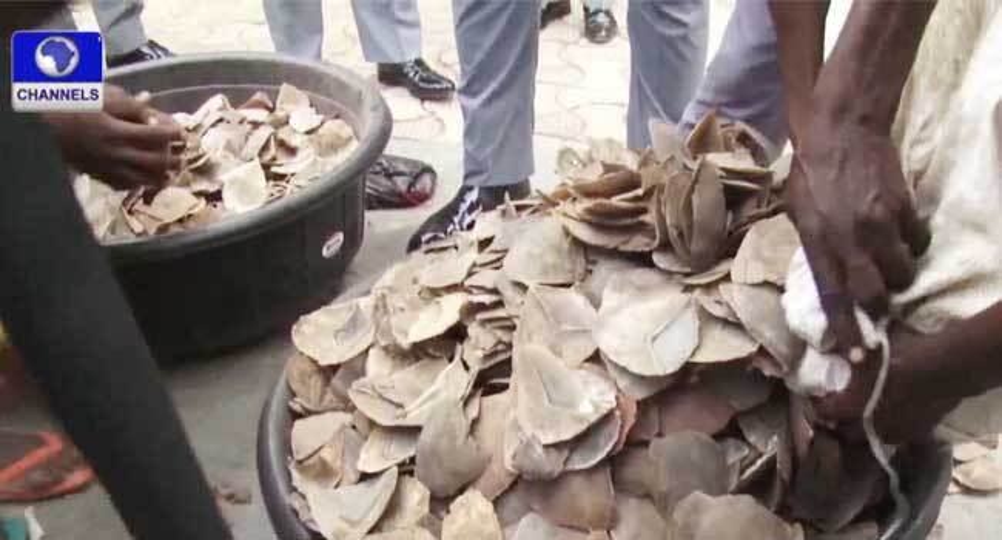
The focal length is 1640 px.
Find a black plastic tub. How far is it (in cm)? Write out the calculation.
Position in the image: (261, 241)
Opposite edges: (193, 355), (310, 62)
Size in the image = √((310 − 193)² + (355 − 62)²) = 315 px
Physical size ≈ 49.0 cm
Depth = focal length × physical size ÷ size in the image = 1640 × 49.0 ÷ 315 = 255.1 cm
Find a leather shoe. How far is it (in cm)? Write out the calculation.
Position in the image: (466, 212)
Opposite edges: (407, 243), (527, 181)
Size in the image = √((527 − 407)² + (243 − 181)²) = 135 px
Physical size ≈ 23.2 cm
Depth = focal length × physical size ÷ size in the image = 1640 × 23.2 ÷ 135 = 281.8 cm
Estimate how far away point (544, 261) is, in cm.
205.6
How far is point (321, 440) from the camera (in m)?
2.051
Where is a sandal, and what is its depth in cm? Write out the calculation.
Position in the image: (398, 182)
Opposite edges: (366, 189), (437, 178)
Size in the image = √((437 − 366)² + (189 − 178)²) = 72 px
Physical size ≈ 13.3 cm
Depth = focal length × physical size ÷ size in the image = 1640 × 13.3 ÷ 72 = 302.9 cm
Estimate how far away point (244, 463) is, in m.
2.465
